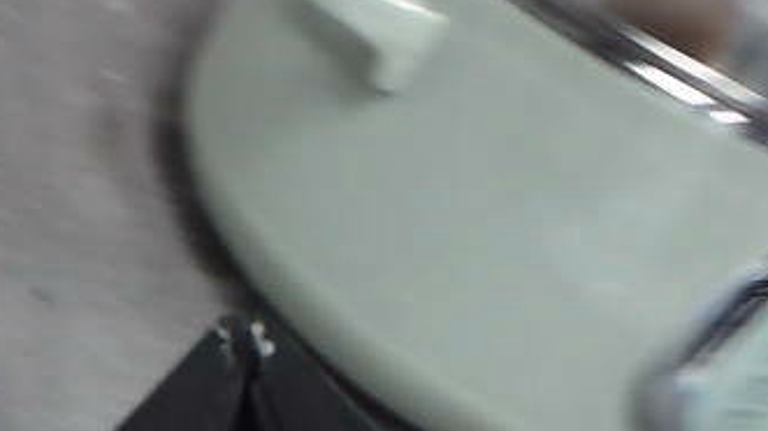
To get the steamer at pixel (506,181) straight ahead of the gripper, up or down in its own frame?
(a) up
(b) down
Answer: (b) down
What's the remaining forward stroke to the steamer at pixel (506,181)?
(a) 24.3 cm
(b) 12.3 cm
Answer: (b) 12.3 cm
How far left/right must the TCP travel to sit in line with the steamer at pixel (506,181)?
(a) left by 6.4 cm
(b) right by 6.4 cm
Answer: (b) right by 6.4 cm
